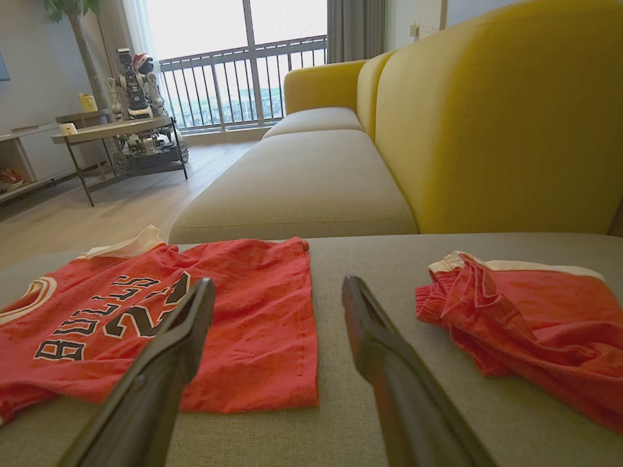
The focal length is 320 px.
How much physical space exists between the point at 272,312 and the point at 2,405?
0.774 feet

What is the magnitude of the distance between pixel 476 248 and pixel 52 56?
3385 millimetres

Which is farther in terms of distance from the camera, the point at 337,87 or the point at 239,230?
the point at 337,87

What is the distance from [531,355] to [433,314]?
7.2 cm

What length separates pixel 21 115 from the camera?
2125 mm

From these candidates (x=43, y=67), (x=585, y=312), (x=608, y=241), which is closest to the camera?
(x=585, y=312)

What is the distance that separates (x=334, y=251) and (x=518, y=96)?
1.176 feet

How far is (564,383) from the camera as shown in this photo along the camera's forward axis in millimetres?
226

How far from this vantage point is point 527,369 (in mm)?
233

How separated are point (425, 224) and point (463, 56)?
292mm

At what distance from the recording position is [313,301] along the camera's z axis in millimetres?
343

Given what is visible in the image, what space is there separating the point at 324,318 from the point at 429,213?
40.2cm

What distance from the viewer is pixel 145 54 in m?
2.534

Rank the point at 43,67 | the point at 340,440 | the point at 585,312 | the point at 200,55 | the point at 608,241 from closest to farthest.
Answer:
the point at 340,440
the point at 585,312
the point at 608,241
the point at 43,67
the point at 200,55

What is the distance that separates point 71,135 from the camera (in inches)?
66.76

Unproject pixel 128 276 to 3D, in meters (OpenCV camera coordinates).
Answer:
(-0.237, 0.057, 0.397)

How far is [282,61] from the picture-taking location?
10.533ft

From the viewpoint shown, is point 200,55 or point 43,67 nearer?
point 43,67

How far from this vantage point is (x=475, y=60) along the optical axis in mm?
508

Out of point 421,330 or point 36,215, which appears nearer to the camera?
point 421,330

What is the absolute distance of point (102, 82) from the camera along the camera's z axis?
107.40 inches

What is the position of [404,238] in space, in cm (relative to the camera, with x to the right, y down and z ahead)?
(13.6, 0.8, 49.3)

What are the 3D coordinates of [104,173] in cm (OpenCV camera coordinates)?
(-169.8, -49.6, 248.0)
